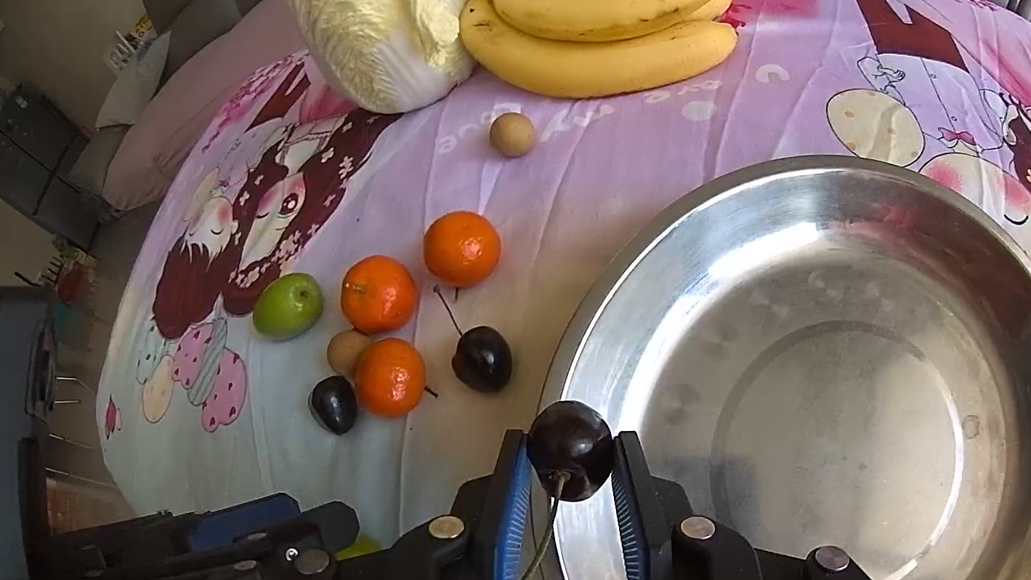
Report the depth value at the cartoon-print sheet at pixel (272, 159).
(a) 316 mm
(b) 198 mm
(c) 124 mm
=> a
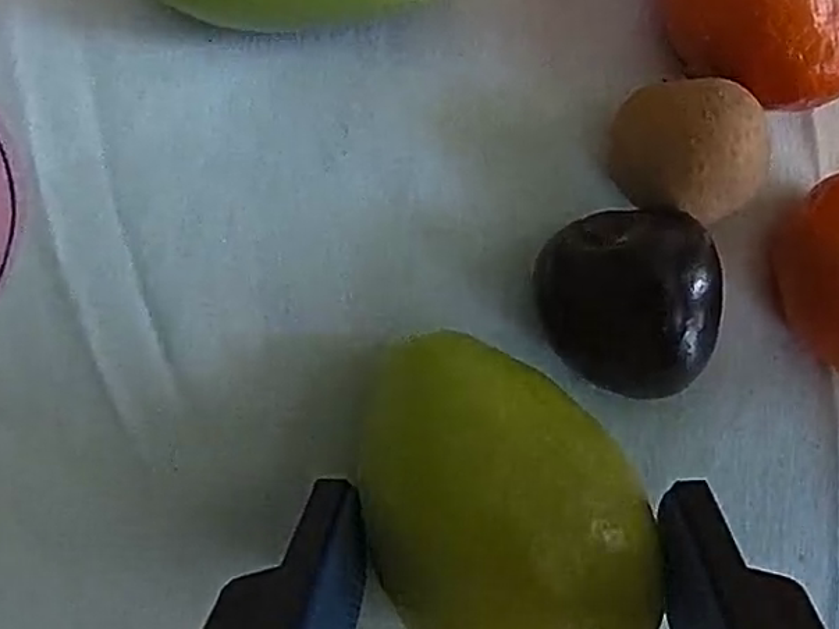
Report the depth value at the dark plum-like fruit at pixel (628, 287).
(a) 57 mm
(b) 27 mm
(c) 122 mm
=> c
